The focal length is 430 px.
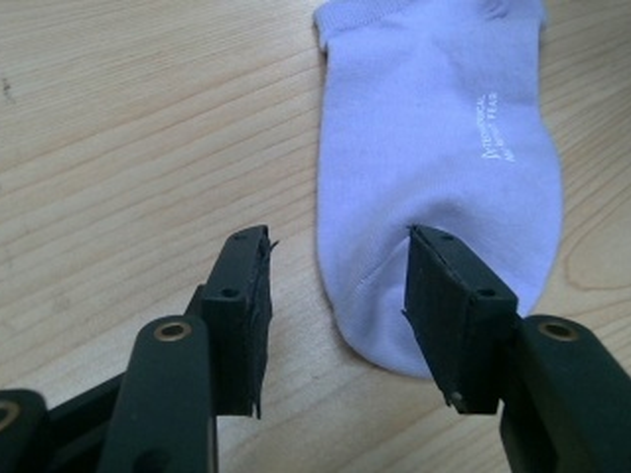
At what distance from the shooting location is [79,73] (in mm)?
173

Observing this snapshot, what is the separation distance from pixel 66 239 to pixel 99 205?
16mm

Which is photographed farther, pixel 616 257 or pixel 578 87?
pixel 578 87

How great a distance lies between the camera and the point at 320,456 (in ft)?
0.375

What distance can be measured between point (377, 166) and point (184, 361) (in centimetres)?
10.4

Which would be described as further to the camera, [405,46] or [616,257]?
[405,46]

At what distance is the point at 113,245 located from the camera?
0.457ft

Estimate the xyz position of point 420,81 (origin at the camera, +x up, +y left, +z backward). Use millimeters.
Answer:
(60, -41, -168)

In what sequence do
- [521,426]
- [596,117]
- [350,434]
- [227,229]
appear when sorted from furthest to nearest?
[596,117] → [227,229] → [350,434] → [521,426]

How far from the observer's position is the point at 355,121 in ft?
0.529

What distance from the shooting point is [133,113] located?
6.48 inches

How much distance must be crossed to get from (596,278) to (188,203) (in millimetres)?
137

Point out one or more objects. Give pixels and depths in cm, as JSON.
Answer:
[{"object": "sock", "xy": [440, 127], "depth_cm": 15.8}]

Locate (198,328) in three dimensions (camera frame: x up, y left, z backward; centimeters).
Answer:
(-1.5, 1.9, -6.8)

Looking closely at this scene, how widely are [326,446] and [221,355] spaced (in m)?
0.059

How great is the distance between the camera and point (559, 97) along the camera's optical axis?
177mm

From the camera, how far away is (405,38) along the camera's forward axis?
0.574ft

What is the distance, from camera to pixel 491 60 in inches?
6.69
